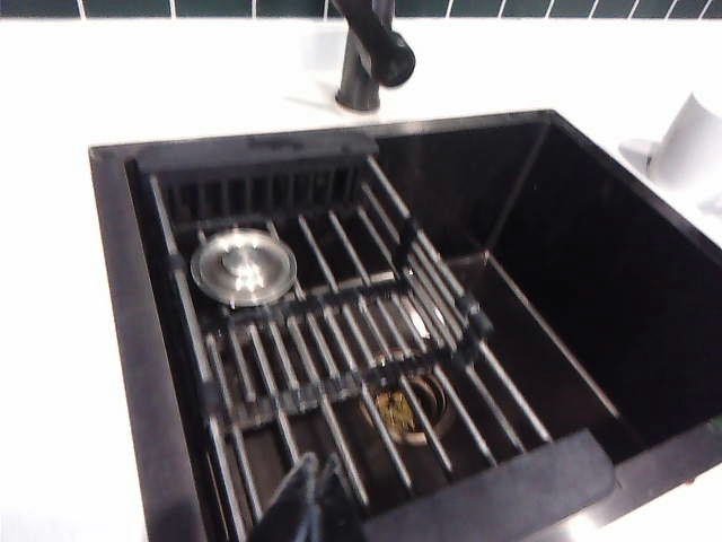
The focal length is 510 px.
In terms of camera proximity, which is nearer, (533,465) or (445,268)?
(533,465)

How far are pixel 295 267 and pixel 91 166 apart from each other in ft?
0.576

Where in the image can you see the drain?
(403, 410)

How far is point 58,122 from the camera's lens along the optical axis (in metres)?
0.441

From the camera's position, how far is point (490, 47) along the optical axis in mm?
656

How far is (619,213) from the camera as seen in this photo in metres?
0.525

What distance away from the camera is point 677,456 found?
0.996 feet

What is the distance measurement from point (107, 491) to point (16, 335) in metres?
0.113

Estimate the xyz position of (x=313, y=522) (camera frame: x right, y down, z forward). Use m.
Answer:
(-0.009, 0.040, 0.083)

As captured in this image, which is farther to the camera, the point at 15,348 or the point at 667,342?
the point at 667,342

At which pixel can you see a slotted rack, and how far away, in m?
(328, 340), 0.424 m

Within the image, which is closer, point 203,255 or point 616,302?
point 203,255

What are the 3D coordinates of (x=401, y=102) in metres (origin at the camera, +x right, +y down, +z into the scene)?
(0.034, -0.190, 0.572)

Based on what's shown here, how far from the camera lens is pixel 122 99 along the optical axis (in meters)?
0.481

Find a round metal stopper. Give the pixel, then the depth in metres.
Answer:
(243, 268), 0.425 metres

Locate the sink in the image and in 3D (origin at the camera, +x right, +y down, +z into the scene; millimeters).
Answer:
[609,283], at (255, 12, 549)

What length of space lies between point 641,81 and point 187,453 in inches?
29.79

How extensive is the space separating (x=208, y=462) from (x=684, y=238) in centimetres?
44.2

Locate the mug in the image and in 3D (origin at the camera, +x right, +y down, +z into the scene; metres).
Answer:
(694, 140), at (0.310, -0.126, 0.493)

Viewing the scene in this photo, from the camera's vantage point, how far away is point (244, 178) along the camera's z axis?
1.480ft

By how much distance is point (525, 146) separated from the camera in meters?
0.599

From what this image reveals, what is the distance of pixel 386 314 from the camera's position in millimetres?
435
